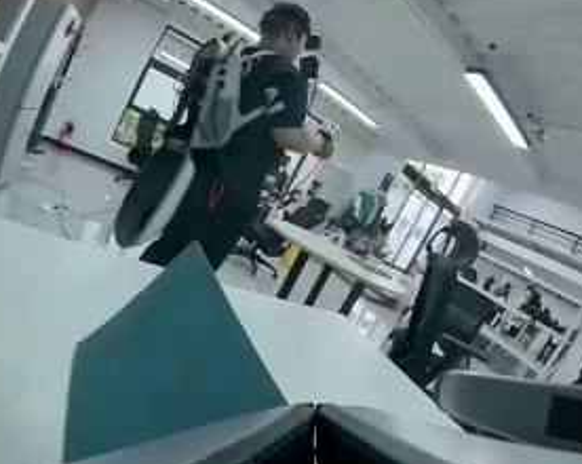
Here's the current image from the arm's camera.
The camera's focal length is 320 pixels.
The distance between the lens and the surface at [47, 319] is 27 cm.
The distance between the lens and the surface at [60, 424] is 18 cm.
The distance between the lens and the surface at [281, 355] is 43 cm.
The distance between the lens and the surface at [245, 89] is 113 cm.
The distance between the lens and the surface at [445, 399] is 15 cm.
